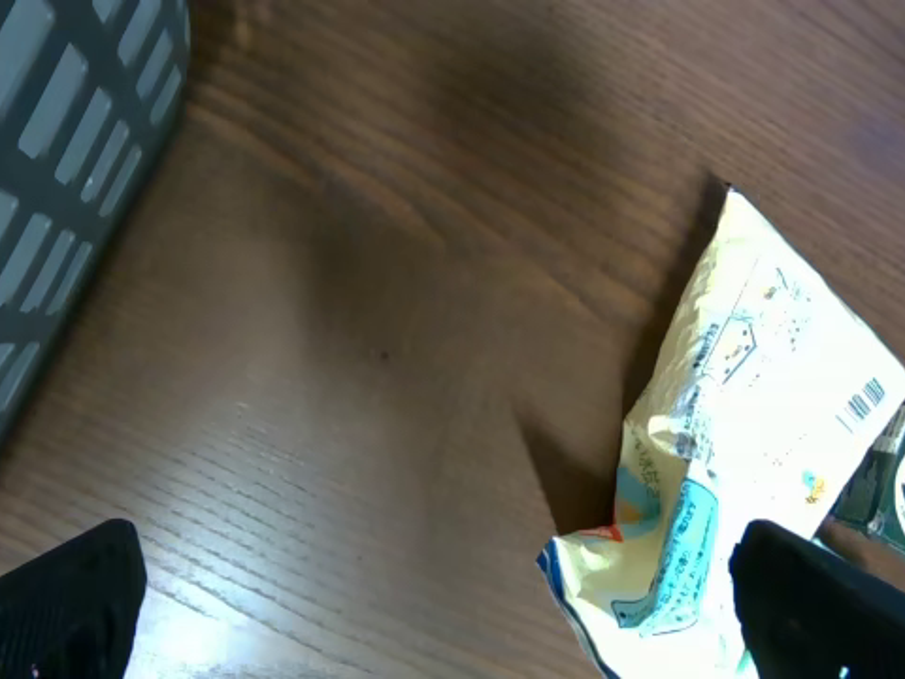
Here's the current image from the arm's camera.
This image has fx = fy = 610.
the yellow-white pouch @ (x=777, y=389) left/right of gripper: Right
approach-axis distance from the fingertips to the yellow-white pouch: 5.7 inches
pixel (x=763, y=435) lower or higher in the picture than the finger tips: Higher
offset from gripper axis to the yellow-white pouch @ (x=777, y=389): 5.6 inches to the right, then 2.2 inches down
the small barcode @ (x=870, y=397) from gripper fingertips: 10.1 inches
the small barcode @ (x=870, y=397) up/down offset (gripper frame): 2.6 inches down
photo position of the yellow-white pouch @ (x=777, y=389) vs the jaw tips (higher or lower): Higher
